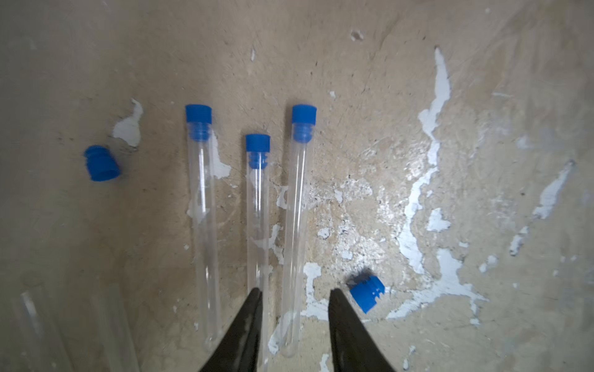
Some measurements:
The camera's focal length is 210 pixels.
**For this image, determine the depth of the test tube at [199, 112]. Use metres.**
approximately 0.133 metres

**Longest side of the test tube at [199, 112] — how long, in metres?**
approximately 0.166 metres

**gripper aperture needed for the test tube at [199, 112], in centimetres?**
approximately 1.8 centimetres

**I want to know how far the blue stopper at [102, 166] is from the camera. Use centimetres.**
approximately 14.0 centimetres

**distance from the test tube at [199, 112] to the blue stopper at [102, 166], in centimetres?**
approximately 7.6 centimetres

